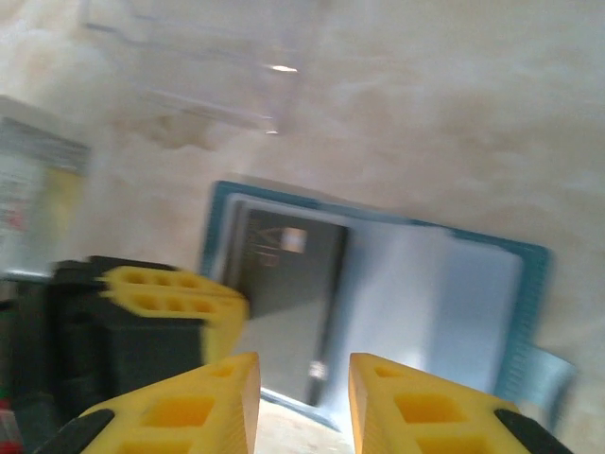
- Give the lateral move that would center the gripper on the grey credit card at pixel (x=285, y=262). In inches, please. Leave out the unit. Count right as positive.
= -0.3
- What is the remaining forward travel for the fingers to reach the grey credit card? In inches, please. Leave out the unit.
= 3.4
